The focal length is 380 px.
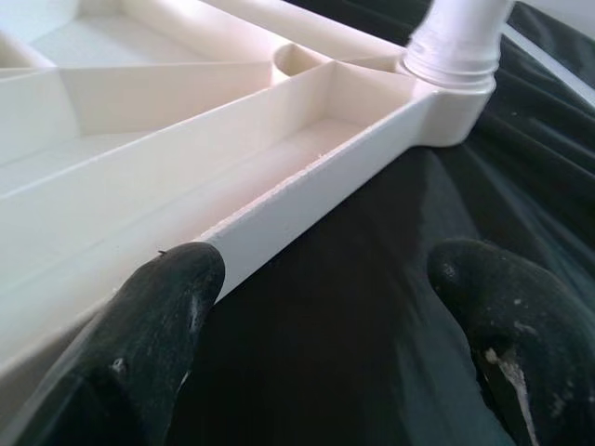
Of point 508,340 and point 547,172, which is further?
point 547,172

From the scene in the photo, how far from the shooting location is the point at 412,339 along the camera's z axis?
0.135m

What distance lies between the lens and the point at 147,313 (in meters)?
0.065

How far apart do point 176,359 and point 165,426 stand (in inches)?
0.46

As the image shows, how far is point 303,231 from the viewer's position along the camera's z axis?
0.165 meters

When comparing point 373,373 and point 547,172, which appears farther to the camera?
point 547,172

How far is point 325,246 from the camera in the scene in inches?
6.49

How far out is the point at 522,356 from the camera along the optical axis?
0.062 m

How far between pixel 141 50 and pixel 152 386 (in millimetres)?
252

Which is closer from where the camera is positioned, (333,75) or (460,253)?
(460,253)

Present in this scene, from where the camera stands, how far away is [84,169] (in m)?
0.127

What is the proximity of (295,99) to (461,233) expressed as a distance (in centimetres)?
11.3

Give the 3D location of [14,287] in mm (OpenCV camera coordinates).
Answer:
(-96, 23, 127)

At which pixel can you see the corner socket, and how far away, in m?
(456, 56), 0.207 m

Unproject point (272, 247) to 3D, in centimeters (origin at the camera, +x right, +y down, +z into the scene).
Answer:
(-1.0, 1.1, 14.7)

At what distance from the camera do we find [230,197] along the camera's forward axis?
0.174 m

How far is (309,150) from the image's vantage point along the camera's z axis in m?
0.212

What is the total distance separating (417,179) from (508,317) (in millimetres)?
157
